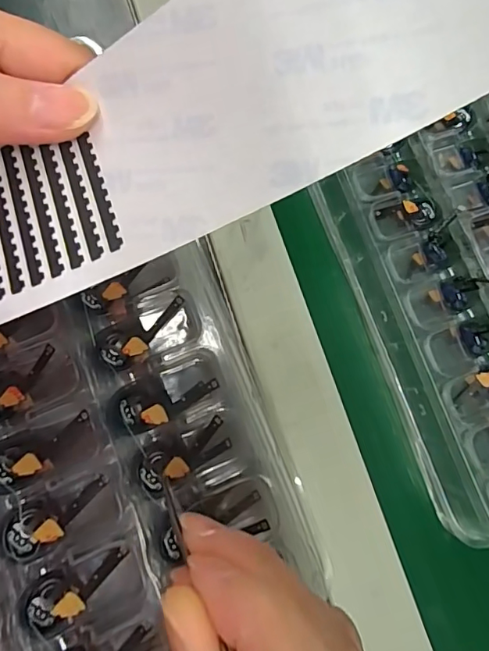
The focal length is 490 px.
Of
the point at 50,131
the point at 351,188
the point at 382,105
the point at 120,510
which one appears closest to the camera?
the point at 382,105

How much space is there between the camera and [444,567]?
0.74 meters

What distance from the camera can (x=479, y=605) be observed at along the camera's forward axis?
0.70 metres

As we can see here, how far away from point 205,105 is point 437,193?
19.5cm

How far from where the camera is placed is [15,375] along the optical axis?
199 millimetres

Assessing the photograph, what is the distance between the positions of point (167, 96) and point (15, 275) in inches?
2.64

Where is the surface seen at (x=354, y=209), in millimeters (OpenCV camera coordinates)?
(63, -72, 270)

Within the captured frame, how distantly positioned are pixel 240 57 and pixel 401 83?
4.2 centimetres

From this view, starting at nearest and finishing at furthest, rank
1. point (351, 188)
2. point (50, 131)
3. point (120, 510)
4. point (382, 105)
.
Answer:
point (382, 105)
point (50, 131)
point (120, 510)
point (351, 188)

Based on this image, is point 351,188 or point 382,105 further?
point 351,188

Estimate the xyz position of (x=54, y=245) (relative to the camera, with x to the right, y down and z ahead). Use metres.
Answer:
(-0.054, -0.026, 0.139)

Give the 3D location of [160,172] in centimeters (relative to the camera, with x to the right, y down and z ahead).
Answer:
(-2.3, -4.5, 13.0)

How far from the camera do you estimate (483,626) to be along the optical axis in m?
0.69

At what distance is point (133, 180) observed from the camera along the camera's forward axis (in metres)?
0.13

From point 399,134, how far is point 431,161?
0.622 ft

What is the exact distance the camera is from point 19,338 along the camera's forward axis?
0.20m

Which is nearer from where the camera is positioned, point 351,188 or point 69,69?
point 69,69

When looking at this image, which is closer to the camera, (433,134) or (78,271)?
(78,271)

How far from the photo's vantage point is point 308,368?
0.914ft

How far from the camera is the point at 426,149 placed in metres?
0.27

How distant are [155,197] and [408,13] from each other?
3.07 inches

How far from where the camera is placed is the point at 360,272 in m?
0.27

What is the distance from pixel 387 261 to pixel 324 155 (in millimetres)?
164
